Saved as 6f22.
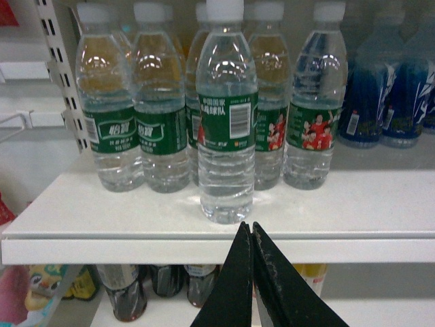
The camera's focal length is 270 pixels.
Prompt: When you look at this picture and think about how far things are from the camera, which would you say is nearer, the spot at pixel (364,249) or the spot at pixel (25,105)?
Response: The spot at pixel (364,249)

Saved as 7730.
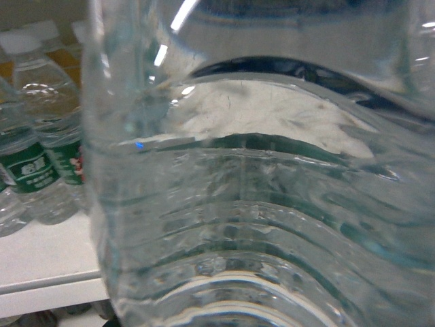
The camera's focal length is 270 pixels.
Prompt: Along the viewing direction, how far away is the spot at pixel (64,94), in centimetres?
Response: 27.7cm

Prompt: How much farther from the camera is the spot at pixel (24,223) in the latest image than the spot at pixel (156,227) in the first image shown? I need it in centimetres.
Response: 5.2cm

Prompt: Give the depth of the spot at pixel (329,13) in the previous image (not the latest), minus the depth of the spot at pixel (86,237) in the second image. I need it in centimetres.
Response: -5.4cm

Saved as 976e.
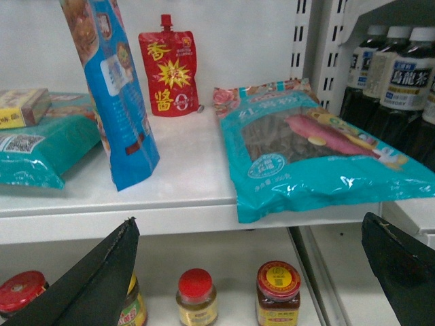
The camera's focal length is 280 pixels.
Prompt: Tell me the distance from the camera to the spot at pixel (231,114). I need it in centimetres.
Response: 47.5cm

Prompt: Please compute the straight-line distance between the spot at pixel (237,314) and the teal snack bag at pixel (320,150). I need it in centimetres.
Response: 35.7cm

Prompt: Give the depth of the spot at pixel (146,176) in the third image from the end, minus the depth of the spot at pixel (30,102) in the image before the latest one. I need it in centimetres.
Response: 10.5cm

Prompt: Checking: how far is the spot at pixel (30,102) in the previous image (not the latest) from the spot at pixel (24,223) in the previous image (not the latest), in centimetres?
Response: 18.7cm

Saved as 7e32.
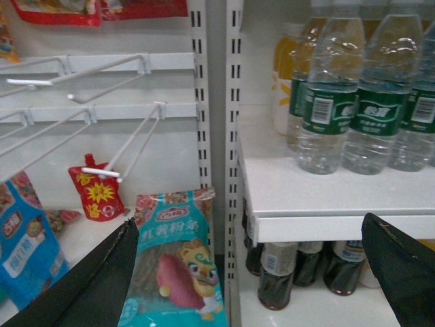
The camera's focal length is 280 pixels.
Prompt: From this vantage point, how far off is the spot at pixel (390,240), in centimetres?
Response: 8.5cm

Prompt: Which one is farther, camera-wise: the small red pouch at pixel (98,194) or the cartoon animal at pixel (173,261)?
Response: The small red pouch

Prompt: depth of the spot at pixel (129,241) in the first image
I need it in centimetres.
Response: 30.3cm

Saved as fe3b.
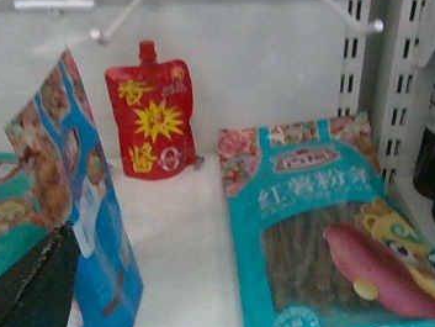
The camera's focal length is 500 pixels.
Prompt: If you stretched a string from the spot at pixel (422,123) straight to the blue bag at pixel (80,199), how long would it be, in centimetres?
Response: 49.6cm

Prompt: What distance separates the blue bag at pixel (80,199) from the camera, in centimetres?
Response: 36.8cm

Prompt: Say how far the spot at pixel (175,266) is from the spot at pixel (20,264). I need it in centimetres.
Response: 42.5cm

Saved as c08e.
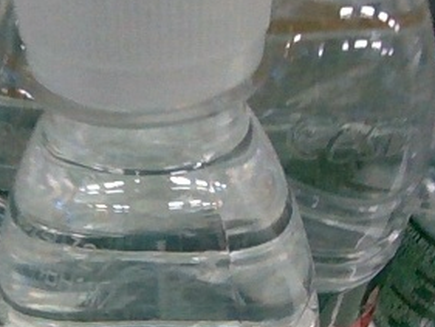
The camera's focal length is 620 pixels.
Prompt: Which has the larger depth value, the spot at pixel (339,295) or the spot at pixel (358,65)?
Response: The spot at pixel (339,295)

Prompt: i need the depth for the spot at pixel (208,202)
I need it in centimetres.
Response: 9.2cm

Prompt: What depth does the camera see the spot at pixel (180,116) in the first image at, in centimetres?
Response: 33.1cm

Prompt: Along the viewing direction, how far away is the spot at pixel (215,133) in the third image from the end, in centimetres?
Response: 66.7cm

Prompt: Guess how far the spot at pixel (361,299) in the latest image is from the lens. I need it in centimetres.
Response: 19.0cm

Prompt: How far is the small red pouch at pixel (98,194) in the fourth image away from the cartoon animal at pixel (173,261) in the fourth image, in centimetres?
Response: 26.9cm

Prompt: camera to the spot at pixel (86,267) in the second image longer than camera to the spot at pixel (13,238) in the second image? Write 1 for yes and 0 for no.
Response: 0

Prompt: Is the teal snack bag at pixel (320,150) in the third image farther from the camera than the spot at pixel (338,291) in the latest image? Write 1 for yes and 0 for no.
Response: 1

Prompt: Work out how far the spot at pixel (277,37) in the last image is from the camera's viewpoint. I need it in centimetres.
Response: 15.4cm

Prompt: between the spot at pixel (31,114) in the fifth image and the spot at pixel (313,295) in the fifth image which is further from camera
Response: The spot at pixel (313,295) in the fifth image

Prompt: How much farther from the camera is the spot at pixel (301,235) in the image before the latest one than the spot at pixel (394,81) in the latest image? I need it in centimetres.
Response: 31.7cm

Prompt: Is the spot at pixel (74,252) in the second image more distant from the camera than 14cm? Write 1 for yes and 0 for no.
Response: 1

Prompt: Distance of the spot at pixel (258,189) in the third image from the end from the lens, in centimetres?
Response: 36.0cm

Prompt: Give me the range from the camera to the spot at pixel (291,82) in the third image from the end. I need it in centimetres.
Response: 42.3cm

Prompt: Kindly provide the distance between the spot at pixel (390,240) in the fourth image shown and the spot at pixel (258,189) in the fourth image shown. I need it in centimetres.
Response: 27.5cm

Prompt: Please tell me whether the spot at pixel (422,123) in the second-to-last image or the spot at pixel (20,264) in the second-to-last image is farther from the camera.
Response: The spot at pixel (422,123) in the second-to-last image

